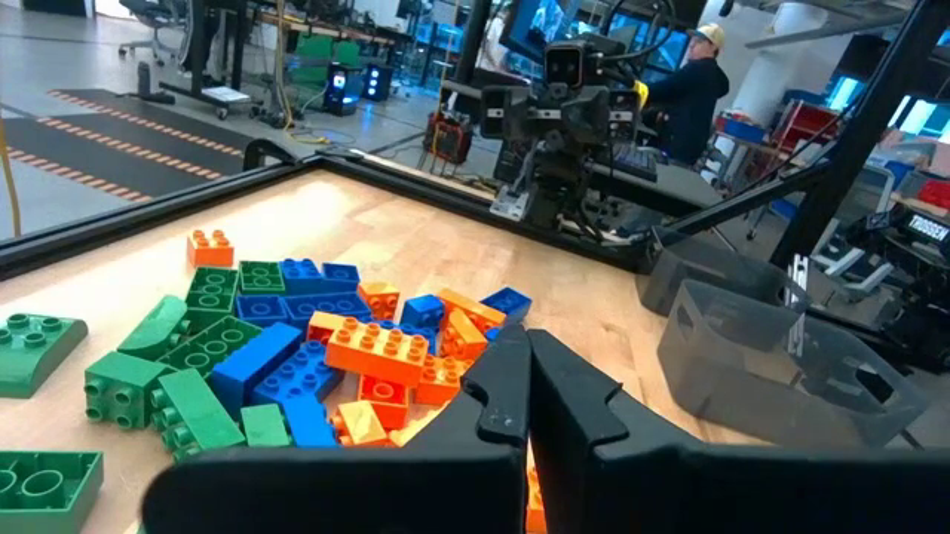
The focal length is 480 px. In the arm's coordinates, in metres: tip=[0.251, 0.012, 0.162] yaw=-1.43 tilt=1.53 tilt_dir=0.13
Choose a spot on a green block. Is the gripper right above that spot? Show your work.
Green block: pixel (40, 338)
Where the gripper would land: below the image
Error right in the image ≈ -0.231 m
Error up in the image ≈ 0.142 m
Image right, in the arm's axes = (cos(yaw), sin(yaw)) = (cos(-1.43), sin(-1.43)) = (0.140, -0.990)
Image up, in the arm's axes = (-sin(yaw), cos(yaw)) = (0.990, 0.140)
Move = error right * image right + error up * image up = -0.231 * (0.140, -0.990) + 0.142 * (0.990, 0.140) = (0.108, 0.249) m
New position = tip + move = (0.251, 0.012) + (0.108, 0.249) = (0.359, 0.261) m
Distance to move = sqrt(0.108^2 + 0.249^2) = 0.271 m
Lined up (within 0.02 m)? 0.271 >= 0.02, so no
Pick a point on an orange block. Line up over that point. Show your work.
Orange block: pixel (374, 350)
Where the gripper would land: below the image
Error right in the image ≈ -0.047 m
Error up in the image ≈ 0.175 m
Image right, in the arm's axes = (cos(yaw), sin(yaw)) = (cos(-1.43), sin(-1.43)) = (0.140, -0.990)
Image up, in the arm's axes = (-sin(yaw), cos(yaw)) = (0.990, 0.140)
Move = error right * image right + error up * image up = -0.047 * (0.140, -0.990) + 0.175 * (0.990, 0.140) = (0.167, 0.071) m
New position = tip + move = (0.251, 0.012) + (0.167, 0.071) = (0.418, 0.083) m
Distance to move = sqrt(0.167^2 + 0.071^2) = 0.181 m
Lined up before moving (within 0.02 m)? 0.181 >= 0.02, so no
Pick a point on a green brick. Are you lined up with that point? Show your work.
Green brick: pixel (196, 427)
Where the gripper would land: below the image
Error right in the image ≈ -0.116 m
Error up in the image ≈ 0.091 m
Image right, in the arm's axes = (cos(yaw), sin(yaw)) = (cos(-1.43), sin(-1.43)) = (0.140, -0.990)
Image up, in the arm's axes = (-sin(yaw), cos(yaw)) = (0.990, 0.140)
Move = error right * image right + error up * image up = -0.116 * (0.140, -0.990) + 0.091 * (0.990, 0.140) = (0.074, 0.128) m
New position = tip + move = (0.251, 0.012) + (0.074, 0.128) = (0.325, 0.140) m
Distance to move = sqrt(0.074^2 + 0.128^2) = 0.148 m
Lined up (within 0.02 m)? 0.148 >= 0.02, so no
